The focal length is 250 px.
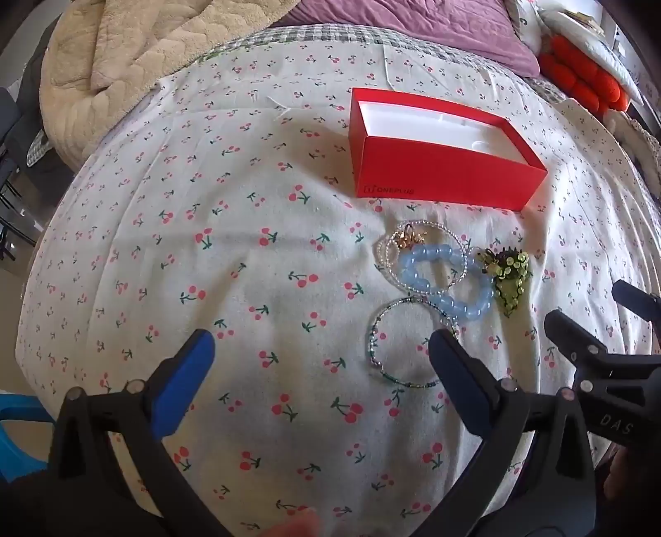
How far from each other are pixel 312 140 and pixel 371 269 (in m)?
0.13

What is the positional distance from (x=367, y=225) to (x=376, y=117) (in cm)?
10.3

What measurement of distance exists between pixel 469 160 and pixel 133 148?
39.2 centimetres

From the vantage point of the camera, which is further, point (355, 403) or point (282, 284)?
point (282, 284)

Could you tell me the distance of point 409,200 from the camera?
0.639 ft

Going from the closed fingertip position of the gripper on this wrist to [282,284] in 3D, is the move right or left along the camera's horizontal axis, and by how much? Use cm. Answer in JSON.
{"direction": "left", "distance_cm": 2.3}

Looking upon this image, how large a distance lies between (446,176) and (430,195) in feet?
0.07

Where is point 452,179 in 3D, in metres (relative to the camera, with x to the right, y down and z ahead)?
(0.105, -0.064, 0.174)

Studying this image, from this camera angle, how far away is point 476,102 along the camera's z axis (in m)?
0.29

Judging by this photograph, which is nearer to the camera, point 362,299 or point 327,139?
point 362,299

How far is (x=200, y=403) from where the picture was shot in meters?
0.12

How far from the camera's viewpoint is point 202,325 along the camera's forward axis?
148 mm

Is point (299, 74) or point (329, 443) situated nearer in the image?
point (329, 443)

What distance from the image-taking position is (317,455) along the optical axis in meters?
0.11

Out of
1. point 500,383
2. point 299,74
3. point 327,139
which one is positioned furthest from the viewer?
point 299,74

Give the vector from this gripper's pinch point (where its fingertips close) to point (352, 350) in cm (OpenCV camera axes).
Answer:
(2.0, 1.9, 1.4)

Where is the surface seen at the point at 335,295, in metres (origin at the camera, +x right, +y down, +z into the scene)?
(0.010, 0.022, 0.161)

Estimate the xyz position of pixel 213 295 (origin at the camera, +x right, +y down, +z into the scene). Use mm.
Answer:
(-70, 23, 158)

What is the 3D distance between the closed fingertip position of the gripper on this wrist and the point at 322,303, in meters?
0.03

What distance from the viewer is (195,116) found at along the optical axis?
0.27m

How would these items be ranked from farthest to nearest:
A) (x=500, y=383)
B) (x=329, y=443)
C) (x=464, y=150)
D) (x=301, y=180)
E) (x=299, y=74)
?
(x=299, y=74), (x=301, y=180), (x=464, y=150), (x=329, y=443), (x=500, y=383)

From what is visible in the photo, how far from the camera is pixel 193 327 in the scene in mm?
148

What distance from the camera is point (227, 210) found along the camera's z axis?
18.6 centimetres

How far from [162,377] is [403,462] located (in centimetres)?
13.6

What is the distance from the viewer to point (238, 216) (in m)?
0.18

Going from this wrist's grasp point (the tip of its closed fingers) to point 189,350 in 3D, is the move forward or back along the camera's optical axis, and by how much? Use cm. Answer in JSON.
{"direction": "back", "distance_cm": 4.6}

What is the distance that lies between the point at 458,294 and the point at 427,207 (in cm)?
7.4
